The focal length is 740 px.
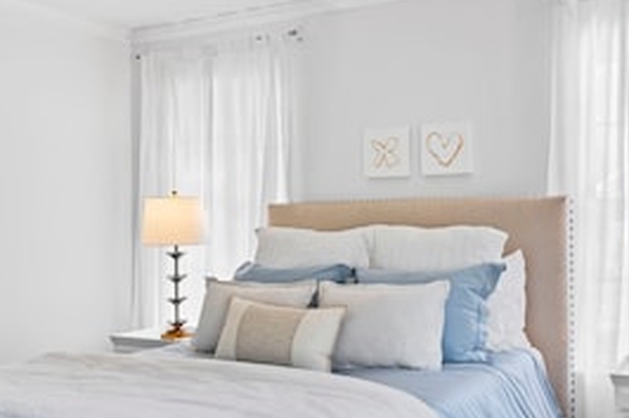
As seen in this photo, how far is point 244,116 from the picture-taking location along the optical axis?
4665mm

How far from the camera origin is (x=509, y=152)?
3.76 m

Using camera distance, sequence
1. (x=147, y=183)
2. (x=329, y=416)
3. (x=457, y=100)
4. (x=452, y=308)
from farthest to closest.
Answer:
(x=147, y=183)
(x=457, y=100)
(x=452, y=308)
(x=329, y=416)

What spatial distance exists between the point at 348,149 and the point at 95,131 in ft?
5.74

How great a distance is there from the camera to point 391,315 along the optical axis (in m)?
2.86

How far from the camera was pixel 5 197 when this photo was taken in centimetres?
440

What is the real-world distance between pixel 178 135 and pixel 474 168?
2.03 meters

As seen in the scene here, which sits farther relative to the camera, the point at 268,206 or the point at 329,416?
the point at 268,206

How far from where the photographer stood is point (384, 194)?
4155mm

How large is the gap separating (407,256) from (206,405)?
5.33 ft

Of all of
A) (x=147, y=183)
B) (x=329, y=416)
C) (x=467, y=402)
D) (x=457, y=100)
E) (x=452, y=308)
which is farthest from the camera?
(x=147, y=183)

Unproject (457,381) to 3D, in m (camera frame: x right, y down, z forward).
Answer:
(0.52, 0.63, 2.62)

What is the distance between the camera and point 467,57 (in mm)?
3904

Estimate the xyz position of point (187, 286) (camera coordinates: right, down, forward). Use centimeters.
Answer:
(-79, 51, 485)

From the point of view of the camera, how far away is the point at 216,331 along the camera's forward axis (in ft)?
10.2

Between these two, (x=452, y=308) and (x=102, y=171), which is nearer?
(x=452, y=308)

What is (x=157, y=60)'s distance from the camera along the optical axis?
5.04 metres

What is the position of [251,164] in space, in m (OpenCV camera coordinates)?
(-0.37, -0.27, 4.62)

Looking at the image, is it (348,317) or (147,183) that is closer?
(348,317)

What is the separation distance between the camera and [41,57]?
463 centimetres

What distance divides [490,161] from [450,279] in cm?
94

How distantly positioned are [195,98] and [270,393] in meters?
3.00

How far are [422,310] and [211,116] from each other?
2.39 metres
